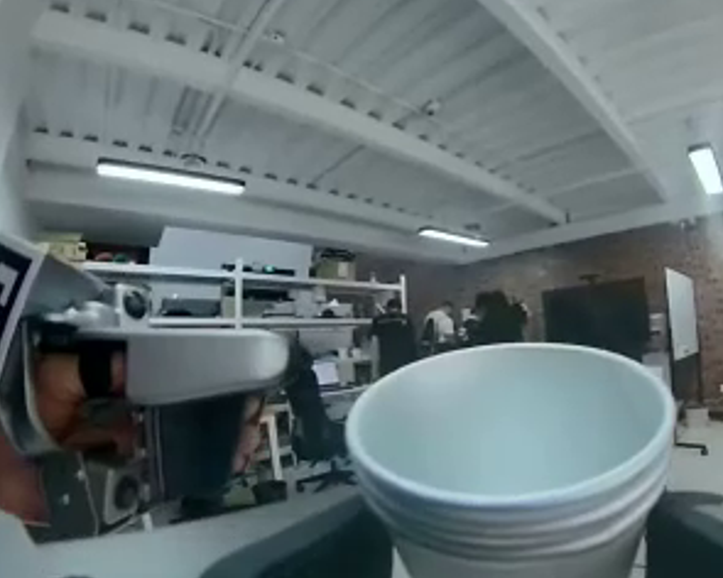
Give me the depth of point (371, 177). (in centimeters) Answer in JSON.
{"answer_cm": 397.7}
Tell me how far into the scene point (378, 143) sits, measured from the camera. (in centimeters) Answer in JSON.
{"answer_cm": 287.6}
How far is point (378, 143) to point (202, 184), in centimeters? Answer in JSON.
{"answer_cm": 142.9}
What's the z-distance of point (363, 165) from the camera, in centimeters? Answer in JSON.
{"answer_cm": 371.6}
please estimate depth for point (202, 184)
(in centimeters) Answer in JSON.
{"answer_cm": 305.7}
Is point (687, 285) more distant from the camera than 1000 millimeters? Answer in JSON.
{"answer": true}
